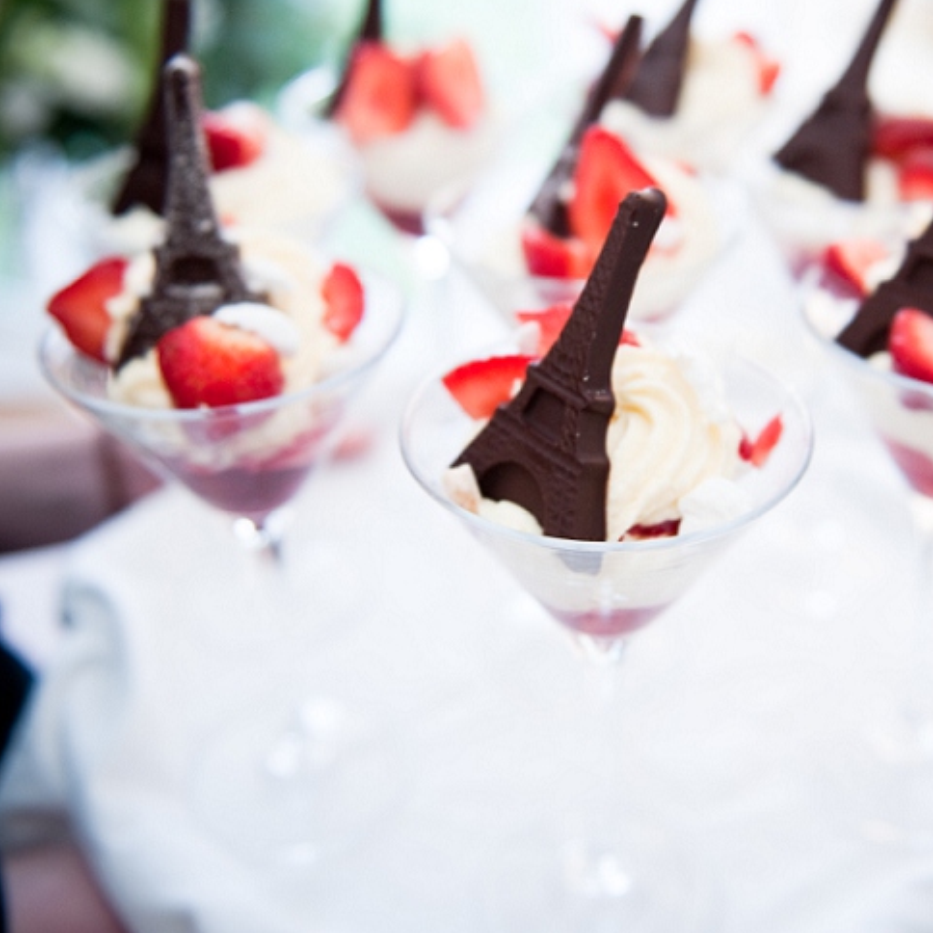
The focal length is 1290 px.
The bigger of the two, the red strawberry piece seen at (216, 365) or the chocolate eiffel tower seen at (569, 396), is the chocolate eiffel tower.
From the lens, the chocolate eiffel tower seen at (569, 396) is about 11 inches away.
